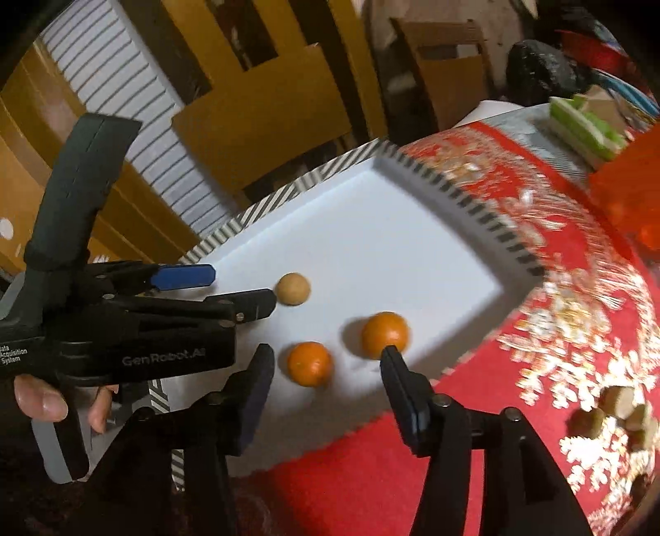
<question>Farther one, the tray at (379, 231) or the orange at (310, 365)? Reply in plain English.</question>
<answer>Comparing the orange at (310, 365) and the tray at (379, 231), the more distant object is the tray.</answer>
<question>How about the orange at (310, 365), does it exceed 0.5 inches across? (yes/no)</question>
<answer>Yes.</answer>
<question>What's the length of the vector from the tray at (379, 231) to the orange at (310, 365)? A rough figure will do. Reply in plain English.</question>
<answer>The estimated distance from the orange at (310, 365) to the tray at (379, 231) is 5 inches.</answer>
